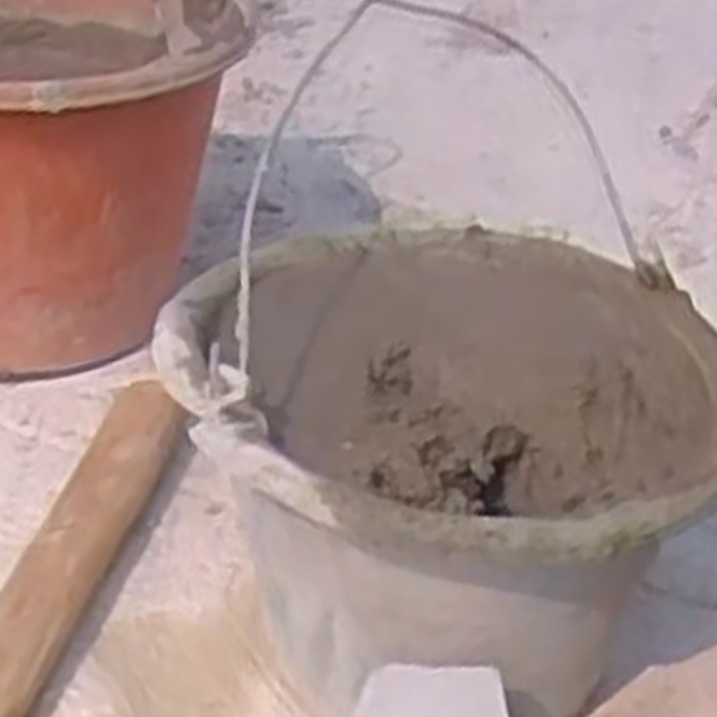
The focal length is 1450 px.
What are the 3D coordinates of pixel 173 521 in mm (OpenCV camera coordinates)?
(-98, 85, 765)

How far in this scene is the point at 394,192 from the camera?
1.13m

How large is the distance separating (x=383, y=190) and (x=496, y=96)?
0.569 ft

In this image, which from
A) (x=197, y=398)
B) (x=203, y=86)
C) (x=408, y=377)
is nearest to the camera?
(x=197, y=398)

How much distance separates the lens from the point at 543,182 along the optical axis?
114.6 cm

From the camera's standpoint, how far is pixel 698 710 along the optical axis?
26.68 inches

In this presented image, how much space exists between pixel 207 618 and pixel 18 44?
45.9 cm

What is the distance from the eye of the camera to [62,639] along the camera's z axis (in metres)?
0.67

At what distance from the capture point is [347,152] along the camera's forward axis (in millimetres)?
1171

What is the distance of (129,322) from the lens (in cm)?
88.8

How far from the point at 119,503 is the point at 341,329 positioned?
0.16m

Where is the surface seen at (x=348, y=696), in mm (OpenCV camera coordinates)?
(-4, 142, 619)

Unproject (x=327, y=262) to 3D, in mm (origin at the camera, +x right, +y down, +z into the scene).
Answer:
(-15, -47, 710)

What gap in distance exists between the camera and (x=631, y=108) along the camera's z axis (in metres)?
1.25

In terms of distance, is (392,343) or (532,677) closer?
(532,677)

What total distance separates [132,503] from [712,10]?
1003mm

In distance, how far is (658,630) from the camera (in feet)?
2.37

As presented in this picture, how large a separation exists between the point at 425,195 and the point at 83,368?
0.35 m

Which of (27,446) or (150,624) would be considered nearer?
(150,624)

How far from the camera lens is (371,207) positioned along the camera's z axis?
3.648 ft

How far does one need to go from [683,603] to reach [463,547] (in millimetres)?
269

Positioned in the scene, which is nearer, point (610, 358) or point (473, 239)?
point (610, 358)

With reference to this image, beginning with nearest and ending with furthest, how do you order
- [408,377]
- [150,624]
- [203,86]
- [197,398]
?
[197,398] → [408,377] → [150,624] → [203,86]
